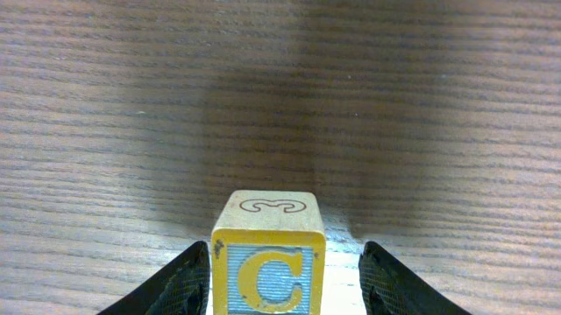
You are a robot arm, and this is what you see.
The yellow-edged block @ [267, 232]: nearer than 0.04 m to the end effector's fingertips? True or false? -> true
